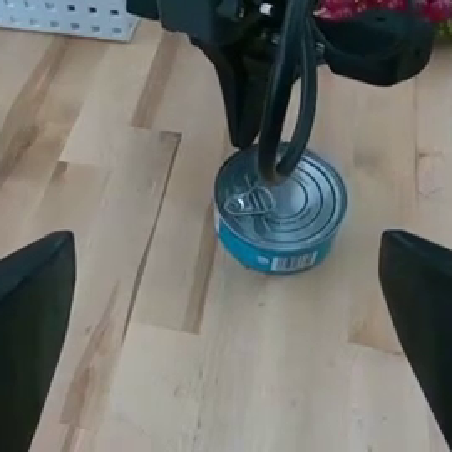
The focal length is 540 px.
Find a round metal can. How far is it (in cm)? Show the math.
Position in the image: (275, 218)
Edges: (215, 210), (345, 210)
Size in pixels = 345 - 215 = 130 px
True size ≈ 8.1 cm
Depth = focal length × true size / size in pixels = 540 × 8.1 / 130 = 33.6 cm
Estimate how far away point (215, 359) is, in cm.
31.6
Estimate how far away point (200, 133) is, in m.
0.425
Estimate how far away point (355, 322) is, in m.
0.326
